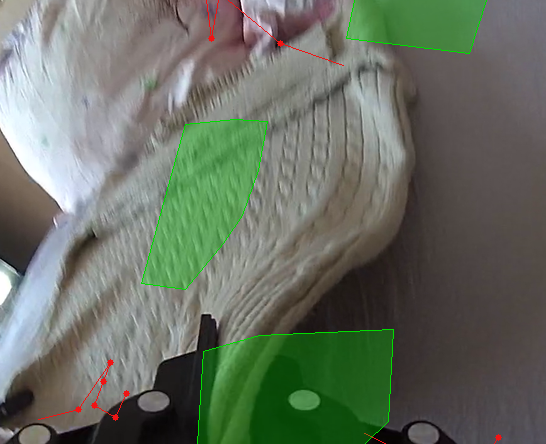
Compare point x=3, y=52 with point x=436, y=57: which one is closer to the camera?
Point x=436, y=57 is nearer.

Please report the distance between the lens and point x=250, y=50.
Roughly 48.7 cm.

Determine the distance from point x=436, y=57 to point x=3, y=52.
About 69.7 cm apart.

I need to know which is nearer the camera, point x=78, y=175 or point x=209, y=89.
That would be point x=209, y=89.

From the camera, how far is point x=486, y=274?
Roughly 13.3 cm.

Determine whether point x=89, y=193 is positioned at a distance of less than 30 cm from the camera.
no

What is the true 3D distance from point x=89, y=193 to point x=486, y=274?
Around 65.8 cm.

